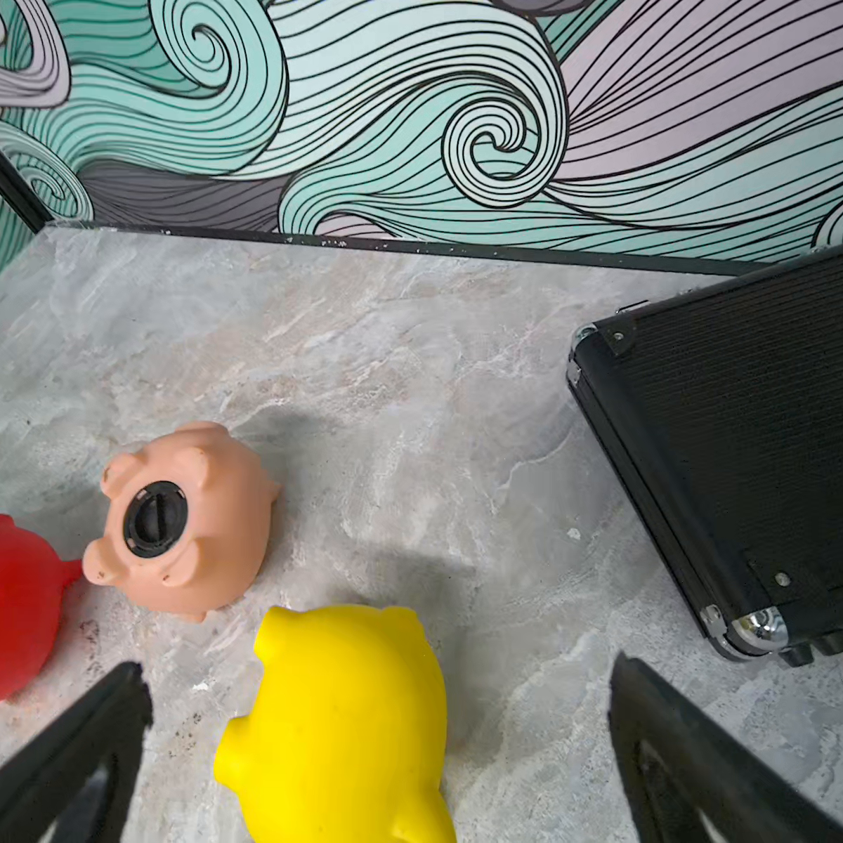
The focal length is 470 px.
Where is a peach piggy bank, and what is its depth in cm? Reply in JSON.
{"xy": [192, 493], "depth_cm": 29.2}
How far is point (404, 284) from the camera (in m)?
0.493
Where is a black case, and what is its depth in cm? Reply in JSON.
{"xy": [806, 405], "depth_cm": 28.7}
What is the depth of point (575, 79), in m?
0.385
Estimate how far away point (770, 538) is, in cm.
25.1
